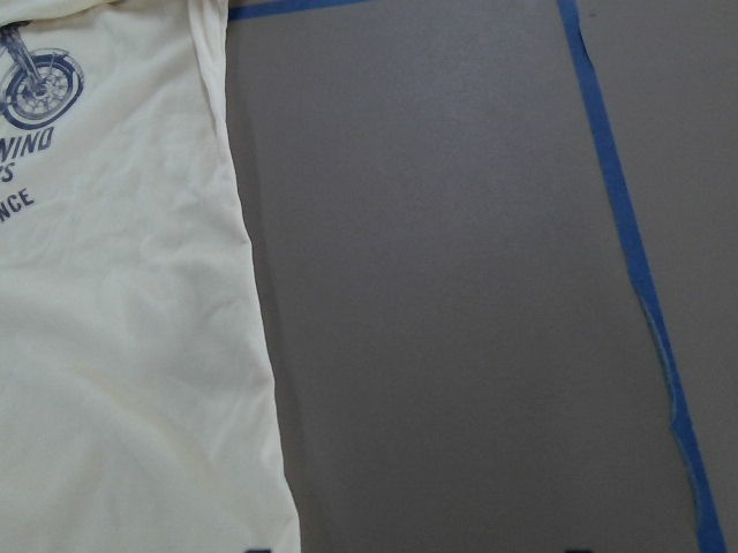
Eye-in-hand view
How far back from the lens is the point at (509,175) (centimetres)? About 26.6 centimetres
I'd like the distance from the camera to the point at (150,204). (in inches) About 10.9 inches
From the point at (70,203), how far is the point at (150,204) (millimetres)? About 45 millimetres
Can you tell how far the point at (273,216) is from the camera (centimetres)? About 27.0 centimetres
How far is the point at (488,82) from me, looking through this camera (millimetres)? About 285 millimetres
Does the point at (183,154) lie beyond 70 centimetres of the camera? No
